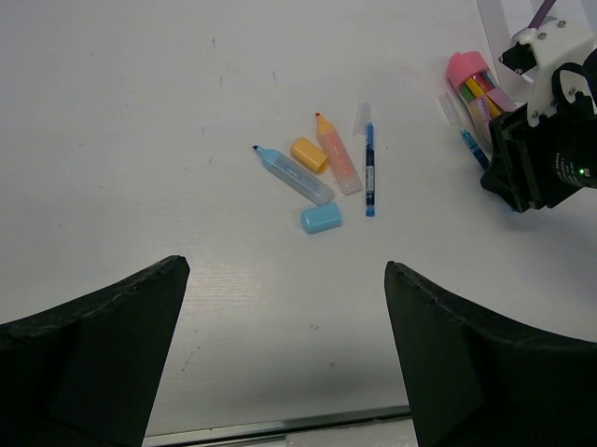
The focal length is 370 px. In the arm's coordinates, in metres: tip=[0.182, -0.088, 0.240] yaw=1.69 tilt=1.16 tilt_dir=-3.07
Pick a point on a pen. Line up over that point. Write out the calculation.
Pen: at (369, 149)
Where the gripper would land: (264, 305)
Error right in the image: about 0.115 m
Error up in the image: about 0.179 m
Image right, in the arm's axes = (cos(yaw), sin(yaw)) = (cos(1.69), sin(1.69)) = (-0.119, 0.993)
Image up, in the arm's axes = (-sin(yaw), cos(yaw)) = (-0.993, -0.119)
Move = error right * image right + error up * image up = 0.115 * (-0.119, 0.993) + 0.179 * (-0.993, -0.119) = (-0.191, 0.093) m
Target = tip + move = (0.182, -0.088) + (-0.191, 0.093) = (-0.009, 0.005) m
Length of the move = sqrt((-0.191)^2 + 0.093^2) = 0.212 m
Lined up before the move (within 0.02 m)? 0.212 >= 0.02, so no
